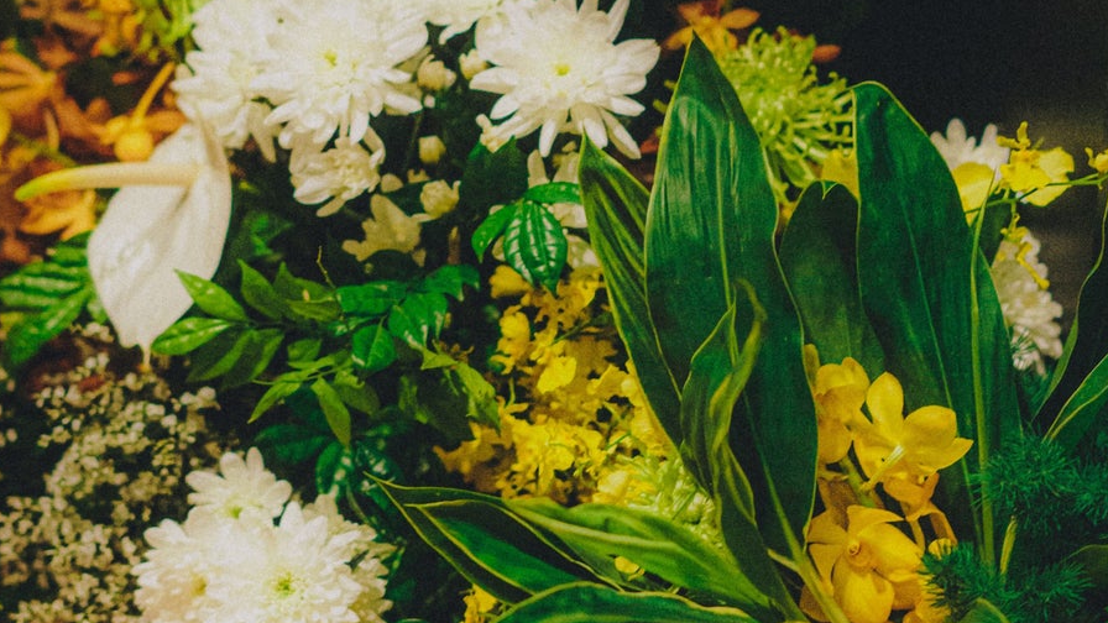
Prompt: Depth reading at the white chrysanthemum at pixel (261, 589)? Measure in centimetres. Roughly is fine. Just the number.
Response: 86

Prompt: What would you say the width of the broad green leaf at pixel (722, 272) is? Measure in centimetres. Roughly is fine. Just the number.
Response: 5

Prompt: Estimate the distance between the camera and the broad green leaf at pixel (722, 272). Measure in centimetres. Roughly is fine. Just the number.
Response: 80

